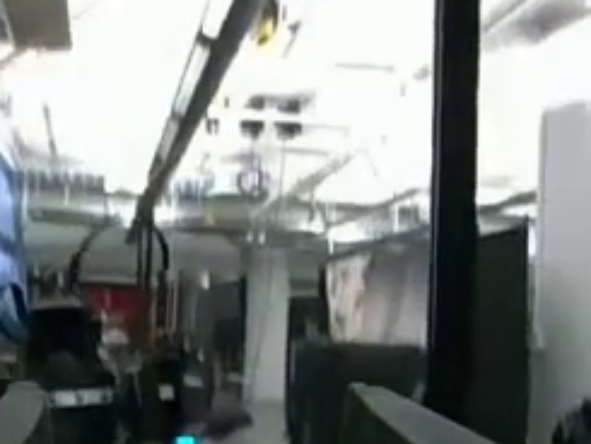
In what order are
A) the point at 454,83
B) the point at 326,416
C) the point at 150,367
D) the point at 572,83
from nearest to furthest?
1. the point at 150,367
2. the point at 454,83
3. the point at 326,416
4. the point at 572,83

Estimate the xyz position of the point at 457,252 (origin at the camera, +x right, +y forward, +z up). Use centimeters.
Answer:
(15.2, 81.6, -3.2)

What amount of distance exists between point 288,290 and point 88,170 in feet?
4.673

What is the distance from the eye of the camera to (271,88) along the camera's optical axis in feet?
16.185

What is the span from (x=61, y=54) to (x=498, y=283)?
264.2 cm

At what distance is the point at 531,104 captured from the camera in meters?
4.595

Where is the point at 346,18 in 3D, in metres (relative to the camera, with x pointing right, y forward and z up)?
(0.257, 4.785, 1.172)

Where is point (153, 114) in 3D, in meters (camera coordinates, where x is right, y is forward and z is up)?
(-0.885, 4.790, 0.658)

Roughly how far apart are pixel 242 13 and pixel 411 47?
7.056 ft

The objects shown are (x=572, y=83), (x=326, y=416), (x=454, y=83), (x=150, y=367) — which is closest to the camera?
(x=150, y=367)

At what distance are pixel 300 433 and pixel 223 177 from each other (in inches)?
119.57

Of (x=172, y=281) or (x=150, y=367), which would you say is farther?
(x=172, y=281)

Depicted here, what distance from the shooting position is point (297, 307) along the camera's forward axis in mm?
4841

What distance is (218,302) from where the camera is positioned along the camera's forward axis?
4.761 meters

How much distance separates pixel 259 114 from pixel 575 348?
2.186 m

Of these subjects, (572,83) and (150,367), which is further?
(572,83)

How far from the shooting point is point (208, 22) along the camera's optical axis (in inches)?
134.91

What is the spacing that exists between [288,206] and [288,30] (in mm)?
1044

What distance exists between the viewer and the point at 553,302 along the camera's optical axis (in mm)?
4205

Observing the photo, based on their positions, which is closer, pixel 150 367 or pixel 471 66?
pixel 150 367

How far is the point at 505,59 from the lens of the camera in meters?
4.714

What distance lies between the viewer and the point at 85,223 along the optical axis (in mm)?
4577

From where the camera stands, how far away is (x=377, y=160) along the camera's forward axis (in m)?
5.084
